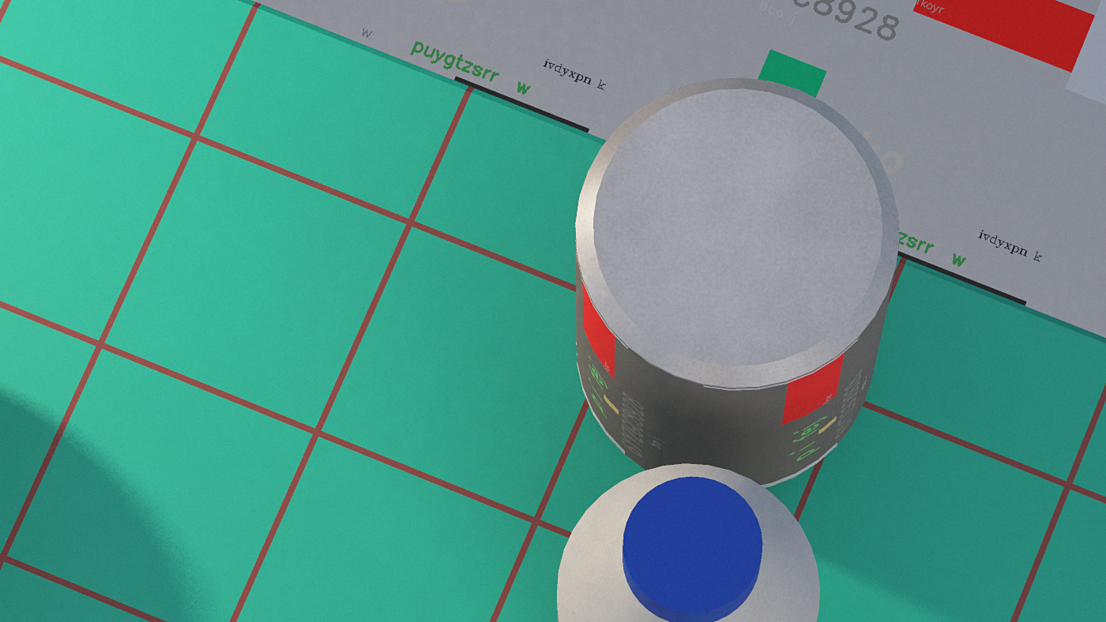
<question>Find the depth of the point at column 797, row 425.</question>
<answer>45.1 inches</answer>
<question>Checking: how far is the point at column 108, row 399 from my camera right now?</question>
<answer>47.6 inches</answer>
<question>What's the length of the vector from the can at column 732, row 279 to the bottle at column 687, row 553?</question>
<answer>3.4 inches</answer>
